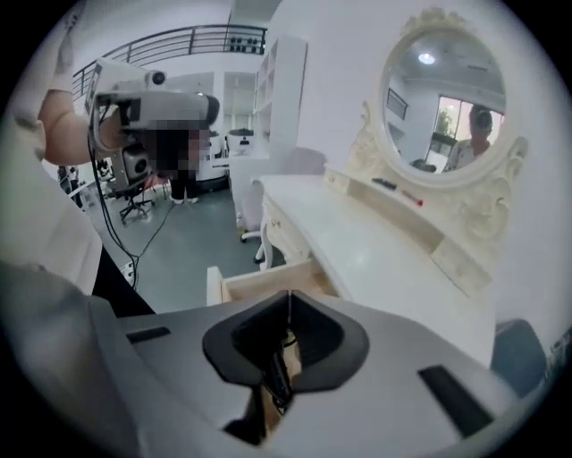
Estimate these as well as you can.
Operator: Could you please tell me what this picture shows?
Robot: A grey and black gripper is in front of a white vanity table with a pulled-out drawer and a decorative framed mirror, while a person in a light top stands at the left near some grey equipment with cables.
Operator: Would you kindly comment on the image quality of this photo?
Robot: The photo is brightly lit but a little soft, with wide-angle distortion, dark corners and a small pixelated patch.
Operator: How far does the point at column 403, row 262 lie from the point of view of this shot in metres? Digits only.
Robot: 0.264
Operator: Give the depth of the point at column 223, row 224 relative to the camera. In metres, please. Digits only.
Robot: 1.528
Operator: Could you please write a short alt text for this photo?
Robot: A gripper's view of a white dressing table with an ornate mirror and an open drawer in a bright room.
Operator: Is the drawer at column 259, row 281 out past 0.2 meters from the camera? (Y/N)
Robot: Y.
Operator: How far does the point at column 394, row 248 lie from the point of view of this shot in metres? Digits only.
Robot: 0.304
